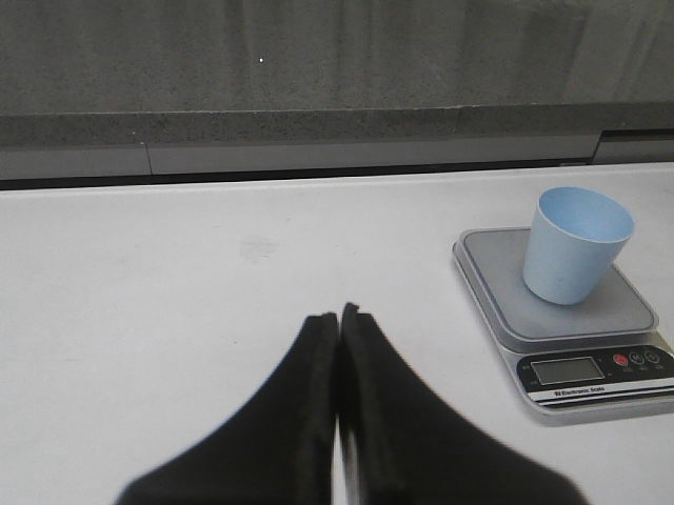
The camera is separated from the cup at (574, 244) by 401 mm.
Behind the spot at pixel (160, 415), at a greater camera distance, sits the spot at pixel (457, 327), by 82 mm.
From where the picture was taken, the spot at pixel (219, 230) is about 568 mm away.
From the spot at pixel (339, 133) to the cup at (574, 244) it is 311 mm.
